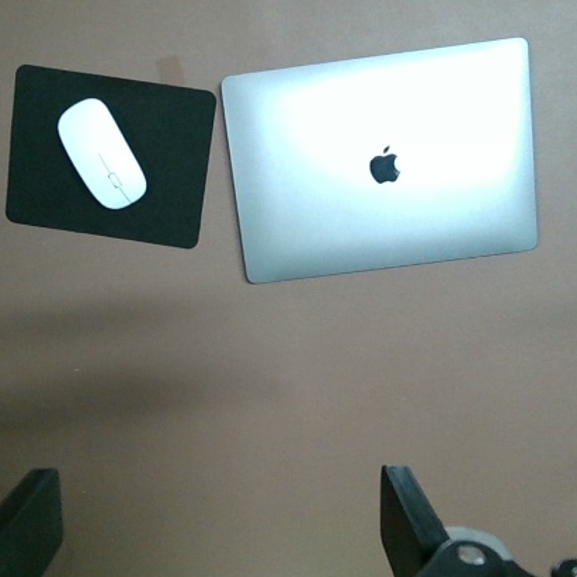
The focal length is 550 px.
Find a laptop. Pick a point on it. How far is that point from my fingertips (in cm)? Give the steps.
Where the fingertips would meet: pixel (223, 478), depth ≈ 16.4 cm
Laptop: pixel (379, 162), depth ≈ 54.8 cm
Forward = object depth - fingertip depth = 54.8 - 16.4 = 38.4 cm
Right of the fingertips ≈ 13.4 cm
Down from the fingertips ≈ -17.4 cm
Distance = sqrt(forward^2 + right^2 + down^2) = sqrt(38.4^2 + 13.4^2 + (-17.4)^2) = 44.2 cm
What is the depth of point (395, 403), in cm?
59.6
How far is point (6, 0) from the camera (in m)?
0.538
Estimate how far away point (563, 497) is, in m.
0.607
